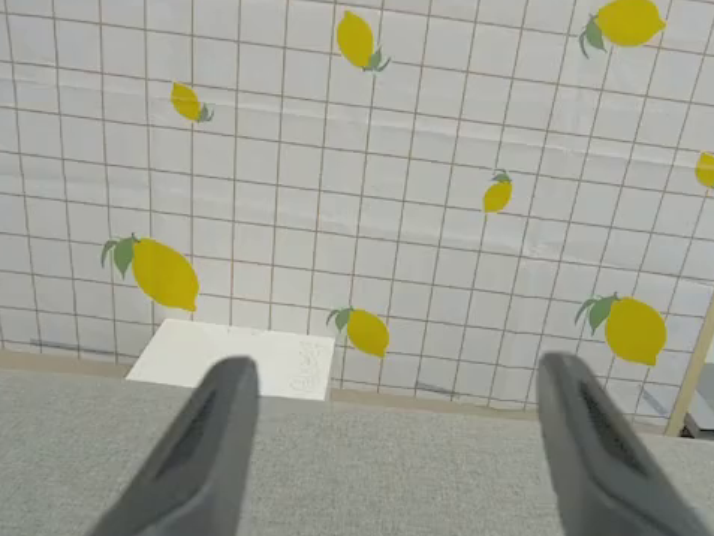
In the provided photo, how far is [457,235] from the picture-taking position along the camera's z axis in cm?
89.8

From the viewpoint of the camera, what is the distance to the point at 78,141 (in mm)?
873

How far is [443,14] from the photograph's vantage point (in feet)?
2.646

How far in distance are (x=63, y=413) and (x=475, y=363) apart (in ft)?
2.137

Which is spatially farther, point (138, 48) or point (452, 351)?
point (452, 351)

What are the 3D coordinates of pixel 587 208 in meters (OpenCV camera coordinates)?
(0.271, -0.070, 0.879)

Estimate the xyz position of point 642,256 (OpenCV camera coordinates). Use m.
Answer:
(0.346, -0.014, 0.897)

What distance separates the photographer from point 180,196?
89.5 cm

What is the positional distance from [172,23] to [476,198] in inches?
15.34

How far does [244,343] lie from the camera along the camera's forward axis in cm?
91.7

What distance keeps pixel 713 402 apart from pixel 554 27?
2.324ft

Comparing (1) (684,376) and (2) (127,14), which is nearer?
(2) (127,14)

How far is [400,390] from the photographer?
983mm

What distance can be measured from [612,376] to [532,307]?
0.152 m

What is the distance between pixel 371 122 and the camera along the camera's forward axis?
85.2 cm

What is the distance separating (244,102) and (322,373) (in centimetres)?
32.6

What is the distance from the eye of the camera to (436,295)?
3.049ft

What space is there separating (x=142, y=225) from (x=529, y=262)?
1.559 ft

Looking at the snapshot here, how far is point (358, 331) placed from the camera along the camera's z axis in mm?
955

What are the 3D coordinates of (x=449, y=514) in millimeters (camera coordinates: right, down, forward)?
(43, 116, 338)
